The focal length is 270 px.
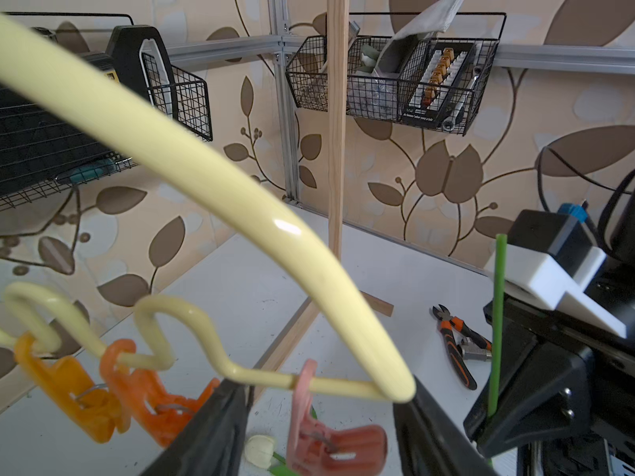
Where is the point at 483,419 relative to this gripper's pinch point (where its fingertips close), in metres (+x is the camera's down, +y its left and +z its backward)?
(0.065, -0.111, -0.082)

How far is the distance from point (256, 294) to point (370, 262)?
282 millimetres

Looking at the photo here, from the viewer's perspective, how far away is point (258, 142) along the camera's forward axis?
754 mm

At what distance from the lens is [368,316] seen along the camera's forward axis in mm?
62

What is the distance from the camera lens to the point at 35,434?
0.41 meters

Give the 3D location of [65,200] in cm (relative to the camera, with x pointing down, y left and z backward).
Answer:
(-5.7, 41.0, -44.0)

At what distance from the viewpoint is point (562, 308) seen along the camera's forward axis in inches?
6.54

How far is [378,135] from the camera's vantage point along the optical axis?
2.264 ft

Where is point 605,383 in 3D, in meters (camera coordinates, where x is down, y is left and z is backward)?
(0.086, -0.182, -0.164)

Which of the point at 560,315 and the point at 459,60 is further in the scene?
the point at 459,60

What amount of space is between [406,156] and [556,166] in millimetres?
300

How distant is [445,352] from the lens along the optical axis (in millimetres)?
484

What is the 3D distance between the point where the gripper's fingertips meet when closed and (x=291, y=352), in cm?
43.0

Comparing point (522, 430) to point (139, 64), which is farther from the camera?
point (139, 64)

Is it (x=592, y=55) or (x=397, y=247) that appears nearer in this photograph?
(x=592, y=55)

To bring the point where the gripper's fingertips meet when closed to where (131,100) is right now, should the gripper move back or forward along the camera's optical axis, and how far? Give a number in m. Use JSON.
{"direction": "back", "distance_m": 0.050}

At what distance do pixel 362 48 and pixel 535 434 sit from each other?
0.60 meters

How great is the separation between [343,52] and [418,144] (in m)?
0.38

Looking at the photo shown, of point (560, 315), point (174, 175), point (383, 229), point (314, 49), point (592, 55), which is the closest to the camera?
point (174, 175)

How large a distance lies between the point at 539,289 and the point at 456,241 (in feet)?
2.06

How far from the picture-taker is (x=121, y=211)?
1.683 feet

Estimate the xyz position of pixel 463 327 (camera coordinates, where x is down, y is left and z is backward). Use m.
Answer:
(0.161, -0.279, -0.503)

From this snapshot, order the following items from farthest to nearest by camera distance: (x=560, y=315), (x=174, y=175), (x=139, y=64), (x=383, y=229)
1. (x=383, y=229)
2. (x=139, y=64)
3. (x=560, y=315)
4. (x=174, y=175)

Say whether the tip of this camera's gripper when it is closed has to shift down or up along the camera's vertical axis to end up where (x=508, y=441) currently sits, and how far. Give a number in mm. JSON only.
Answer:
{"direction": "down", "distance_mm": 76}

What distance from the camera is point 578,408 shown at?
169 millimetres

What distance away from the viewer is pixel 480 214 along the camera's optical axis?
2.113 feet

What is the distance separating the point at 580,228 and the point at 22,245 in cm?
65.2
